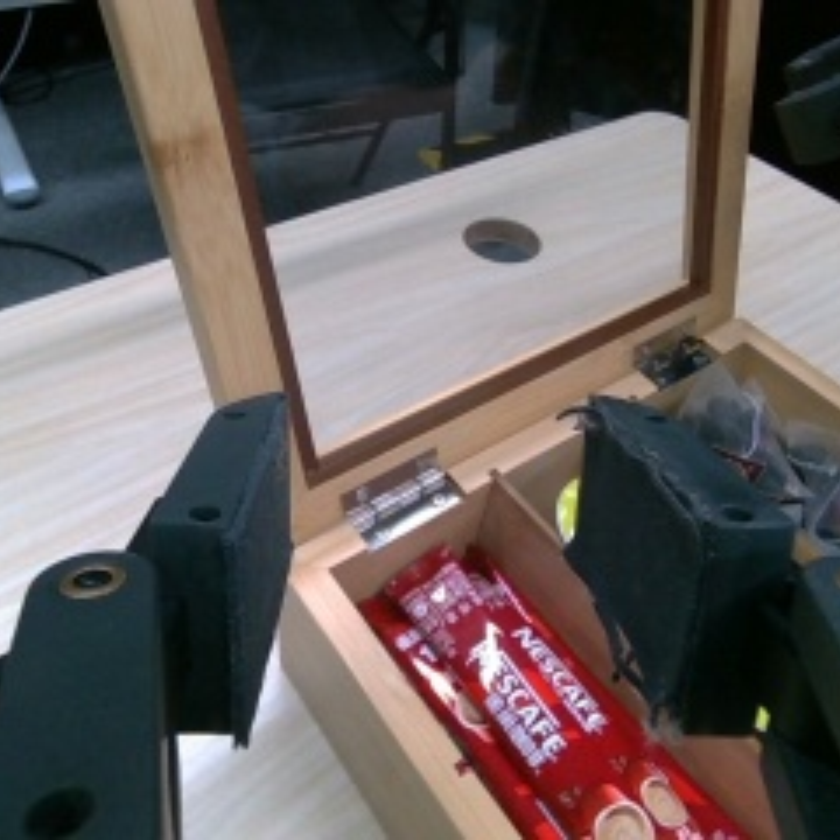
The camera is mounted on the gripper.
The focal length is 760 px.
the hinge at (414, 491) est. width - 2 cm
